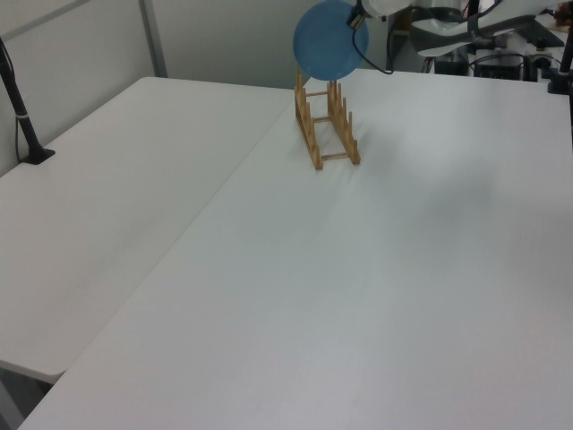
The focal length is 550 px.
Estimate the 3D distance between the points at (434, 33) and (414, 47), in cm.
5.6
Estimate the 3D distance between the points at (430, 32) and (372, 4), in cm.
14.0
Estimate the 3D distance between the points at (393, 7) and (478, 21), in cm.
16.7
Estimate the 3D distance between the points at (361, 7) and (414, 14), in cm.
15.3
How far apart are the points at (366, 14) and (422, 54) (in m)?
0.181
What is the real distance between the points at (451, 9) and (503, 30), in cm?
12.9
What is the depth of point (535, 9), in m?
0.952
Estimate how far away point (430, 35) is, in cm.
109.3
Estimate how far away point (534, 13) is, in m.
0.965
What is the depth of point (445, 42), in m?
1.082
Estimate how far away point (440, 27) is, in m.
1.083
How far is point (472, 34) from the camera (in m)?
1.033
